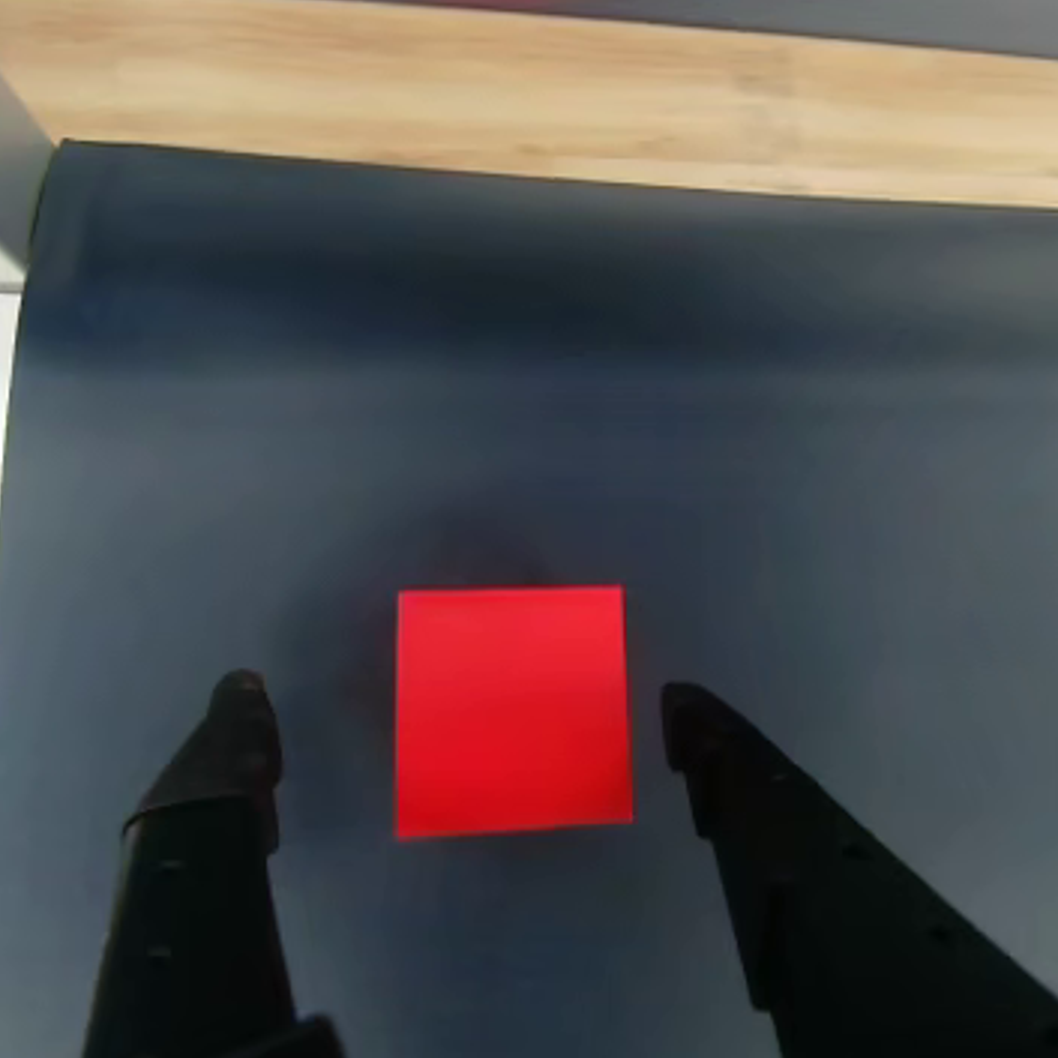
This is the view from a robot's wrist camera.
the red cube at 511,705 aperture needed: 3.0 cm
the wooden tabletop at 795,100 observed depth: 109.8 cm
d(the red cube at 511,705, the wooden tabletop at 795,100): 122.9 cm
